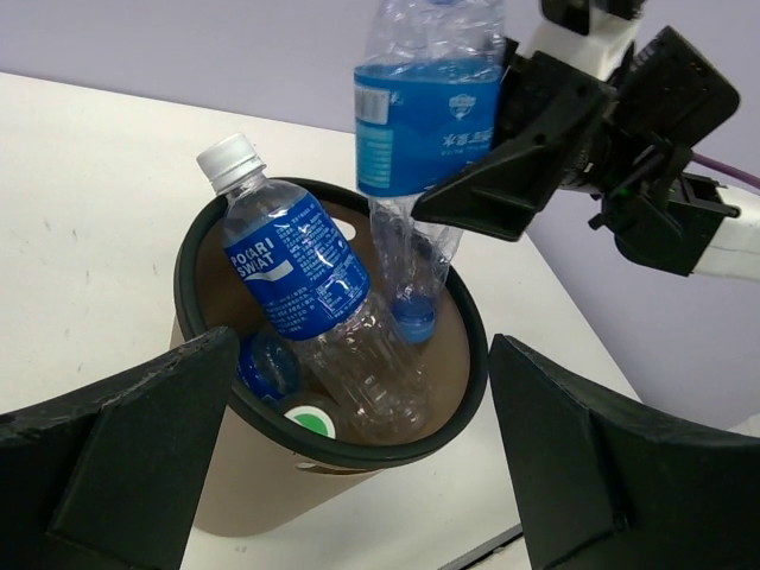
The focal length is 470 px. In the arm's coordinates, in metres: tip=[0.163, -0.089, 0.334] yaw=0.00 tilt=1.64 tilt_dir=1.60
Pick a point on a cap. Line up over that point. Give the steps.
Cap: pixel (230, 159)
Where the gripper would land: (273, 447)
Offset right in the image ≈ -0.060 m
Offset up in the image ≈ 0.128 m
Image right, in the arm's axes = (cos(yaw), sin(yaw)) = (cos(0.00), sin(0.00)) = (1.000, 0.000)
Image up, in the arm's axes = (-sin(yaw), cos(yaw)) = (0.000, 1.000)
Move = offset right × image right + offset up × image up = -0.060 × (1.000, 0.000) + 0.128 × (0.000, 1.000) = (-0.060, 0.128) m
Goal = tip + move = (0.163, -0.089) + (-0.060, 0.128) = (0.103, 0.039) m
Length of the move = √((-0.060)² + 0.128²) = 0.141 m
Lined up before the move (within 0.02 m)? 0.141 ≥ 0.02, so no
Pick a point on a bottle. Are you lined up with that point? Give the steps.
Bottle: pixel (286, 248)
Where the gripper would land: (273, 447)
Offset right in the image ≈ -0.018 m (measured in the arm's xy plane; from this camera angle, the point appears right of the landing spot)
Offset up in the image ≈ 0.096 m
Image right, in the arm's axes = (cos(yaw), sin(yaw)) = (cos(0.00), sin(0.00)) = (1.000, 0.000)
Image up, in the arm's axes = (-sin(yaw), cos(yaw)) = (0.000, 1.000)
Move = offset right × image right + offset up × image up = -0.018 × (1.000, 0.000) + 0.096 × (0.000, 1.000) = (-0.018, 0.096) m
Goal = tip + move = (0.163, -0.089) + (-0.018, 0.096) = (0.145, 0.007) m
Length of the move = √((-0.018)² + 0.096²) = 0.098 m
Lined up (within 0.02 m)? 0.098 ≥ 0.02, so no
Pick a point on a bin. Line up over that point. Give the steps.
Bin: pixel (273, 469)
Where the gripper would land: (273, 447)
Offset right in the image ≈ 0.014 m
Offset up in the image ≈ 0.011 m (measured in the arm's xy plane; from this camera angle, the point appears below the landing spot)
Image right, in the arm's axes = (cos(yaw), sin(yaw)) = (cos(0.00), sin(0.00)) = (1.000, 0.000)
Image up, in the arm's axes = (-sin(yaw), cos(yaw)) = (0.000, 1.000)
Move = offset right × image right + offset up × image up = 0.014 × (1.000, 0.000) + 0.011 × (0.000, 1.000) = (0.014, 0.011) m
Goal = tip + move = (0.163, -0.089) + (0.014, 0.011) = (0.177, -0.078) m
Length of the move = √(0.014² + 0.011²) = 0.018 m
Lined up before the move (within 0.02 m)? 0.018 < 0.02, so yes
